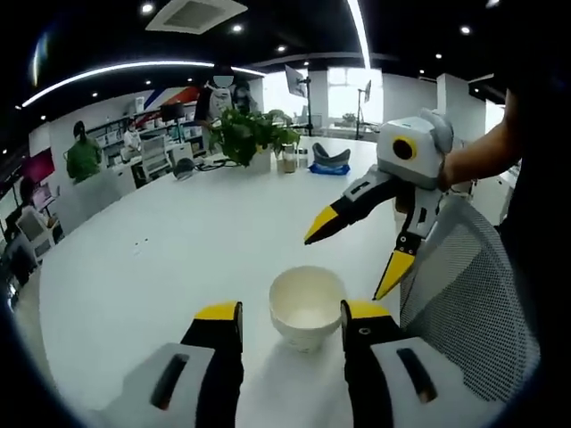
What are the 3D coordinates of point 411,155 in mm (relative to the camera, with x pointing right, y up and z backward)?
(121, 58, -153)

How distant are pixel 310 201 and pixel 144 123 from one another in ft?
17.832

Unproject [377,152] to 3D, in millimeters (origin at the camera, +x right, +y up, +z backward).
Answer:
(102, 72, -195)

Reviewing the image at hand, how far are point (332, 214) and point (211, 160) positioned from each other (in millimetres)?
1066

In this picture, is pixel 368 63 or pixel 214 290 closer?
pixel 214 290

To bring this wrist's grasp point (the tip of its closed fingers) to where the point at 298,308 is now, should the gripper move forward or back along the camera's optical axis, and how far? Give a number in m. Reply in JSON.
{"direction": "forward", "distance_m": 0.047}

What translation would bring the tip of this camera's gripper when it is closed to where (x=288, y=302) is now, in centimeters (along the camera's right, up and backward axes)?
(0.1, -3.8, -4.9)

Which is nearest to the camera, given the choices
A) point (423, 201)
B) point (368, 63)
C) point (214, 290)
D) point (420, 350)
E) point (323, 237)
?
point (420, 350)

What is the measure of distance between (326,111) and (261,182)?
5.365m

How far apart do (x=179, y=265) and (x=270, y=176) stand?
548 mm

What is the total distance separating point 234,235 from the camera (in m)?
0.432

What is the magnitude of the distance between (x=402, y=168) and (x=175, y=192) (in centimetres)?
83.1

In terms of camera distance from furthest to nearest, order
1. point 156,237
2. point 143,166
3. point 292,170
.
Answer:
1. point 143,166
2. point 292,170
3. point 156,237

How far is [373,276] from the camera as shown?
0.997 feet

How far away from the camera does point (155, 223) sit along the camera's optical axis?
494 millimetres

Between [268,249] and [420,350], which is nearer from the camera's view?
[420,350]

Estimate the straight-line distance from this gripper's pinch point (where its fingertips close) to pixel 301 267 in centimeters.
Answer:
7.0

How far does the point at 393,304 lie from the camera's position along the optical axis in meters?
0.245

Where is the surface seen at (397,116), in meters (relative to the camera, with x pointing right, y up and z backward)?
(3.017, 2.734, -4.153)

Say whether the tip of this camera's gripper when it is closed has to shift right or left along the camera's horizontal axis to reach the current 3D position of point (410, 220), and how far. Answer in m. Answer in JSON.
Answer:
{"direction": "right", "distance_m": 0.125}

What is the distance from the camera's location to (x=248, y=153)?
2.486ft

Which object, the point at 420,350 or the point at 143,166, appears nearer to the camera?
the point at 420,350

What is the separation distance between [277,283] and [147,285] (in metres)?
0.306

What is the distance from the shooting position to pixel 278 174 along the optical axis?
809 mm

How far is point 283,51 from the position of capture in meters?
3.657

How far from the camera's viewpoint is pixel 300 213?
1.676 ft

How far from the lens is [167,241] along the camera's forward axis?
0.414 m
